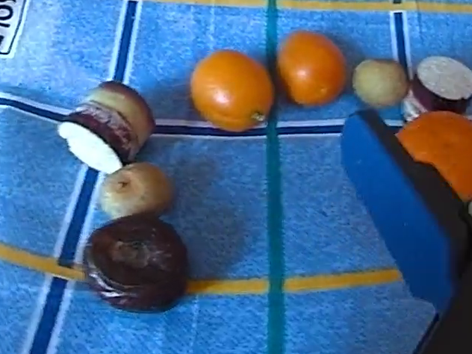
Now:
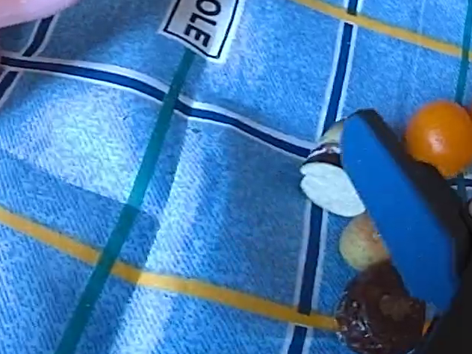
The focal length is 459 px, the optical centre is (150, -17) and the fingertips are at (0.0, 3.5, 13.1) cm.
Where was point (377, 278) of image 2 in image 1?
[112, 226]
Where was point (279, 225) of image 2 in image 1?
[44, 187]
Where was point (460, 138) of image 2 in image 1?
[246, 86]
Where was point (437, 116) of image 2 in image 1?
[215, 68]
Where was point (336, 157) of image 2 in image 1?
[74, 115]
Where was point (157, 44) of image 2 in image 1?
out of view
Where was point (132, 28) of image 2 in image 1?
out of view
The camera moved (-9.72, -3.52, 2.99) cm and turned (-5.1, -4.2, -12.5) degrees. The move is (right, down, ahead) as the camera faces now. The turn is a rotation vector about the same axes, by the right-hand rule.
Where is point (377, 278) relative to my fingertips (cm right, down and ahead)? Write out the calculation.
In image 1: (112, 226)
Lens distortion: too large to triangulate
Depth ≈ 11.9 cm
Right of the camera ≈ 7.8 cm
Down from the camera ≈ 10.2 cm
Offset = (right, down, depth) − fingertips = (7.8, 10.2, 11.9) − (0.0, 3.5, 13.1) = (7.8, 6.7, -1.2) cm
Between the fingers? no
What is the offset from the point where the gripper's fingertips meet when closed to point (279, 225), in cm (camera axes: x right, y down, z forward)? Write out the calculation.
In image 1: (44, 187)
Lens distortion: too large to triangulate
Depth ≈ 15.5 cm
Right of the camera ≈ 5.0 cm
Down from the camera ≈ 9.4 cm
Offset = (right, down, depth) − fingertips = (5.0, 9.4, 15.5) − (0.0, 3.5, 13.1) = (5.0, 5.9, 2.4) cm
Between the fingers? no
